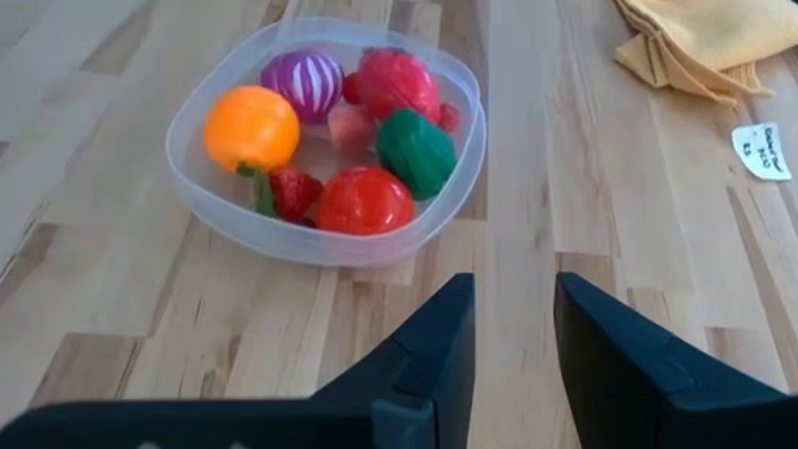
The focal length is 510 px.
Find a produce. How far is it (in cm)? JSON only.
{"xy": [251, 122], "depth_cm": 28.6}
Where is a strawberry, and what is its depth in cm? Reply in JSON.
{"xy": [296, 187], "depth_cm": 29.1}
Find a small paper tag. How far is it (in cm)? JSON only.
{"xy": [753, 137], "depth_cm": 40.6}
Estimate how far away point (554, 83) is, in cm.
41.4
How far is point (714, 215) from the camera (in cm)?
35.6
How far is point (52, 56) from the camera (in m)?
0.360
